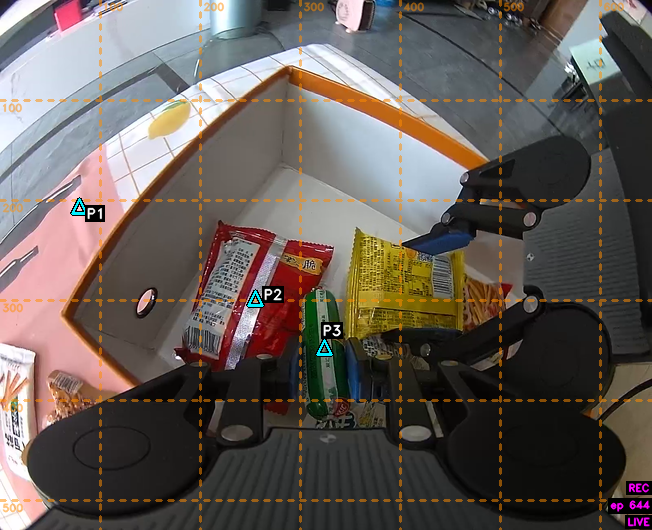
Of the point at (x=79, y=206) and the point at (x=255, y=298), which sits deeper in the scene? the point at (x=79, y=206)
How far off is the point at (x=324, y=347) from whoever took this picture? 13.9 centimeters
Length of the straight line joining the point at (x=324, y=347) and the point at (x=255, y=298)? 6.9 centimeters
